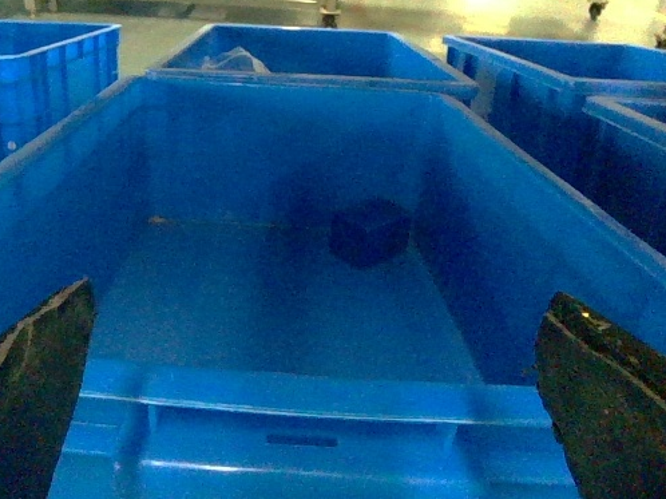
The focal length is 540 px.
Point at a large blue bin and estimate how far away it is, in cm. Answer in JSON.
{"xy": [376, 60], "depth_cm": 96.5}
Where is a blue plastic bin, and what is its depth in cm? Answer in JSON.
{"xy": [47, 67], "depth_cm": 70.0}
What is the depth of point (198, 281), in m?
0.490
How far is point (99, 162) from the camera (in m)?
0.433
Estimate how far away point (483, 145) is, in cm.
40.6
